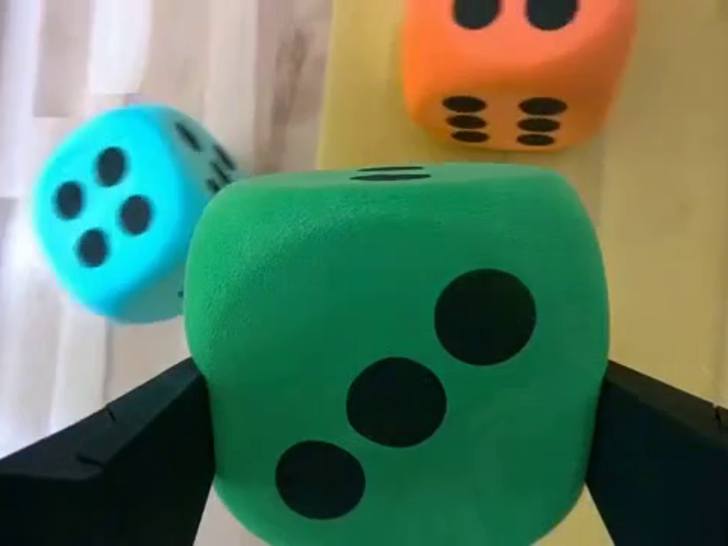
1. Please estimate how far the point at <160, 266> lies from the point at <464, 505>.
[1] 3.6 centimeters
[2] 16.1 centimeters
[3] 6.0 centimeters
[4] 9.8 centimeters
2
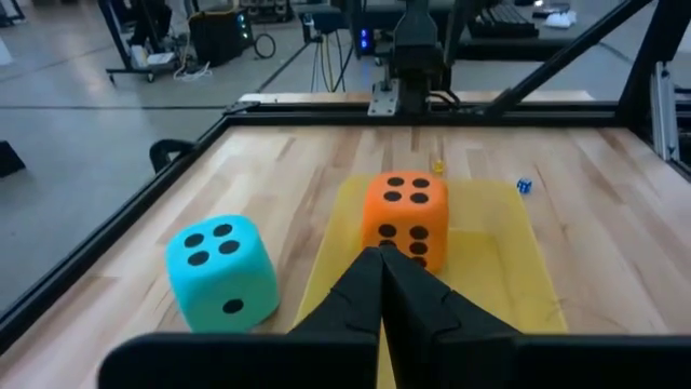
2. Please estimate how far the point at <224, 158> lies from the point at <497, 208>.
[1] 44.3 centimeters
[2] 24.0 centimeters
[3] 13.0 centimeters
1
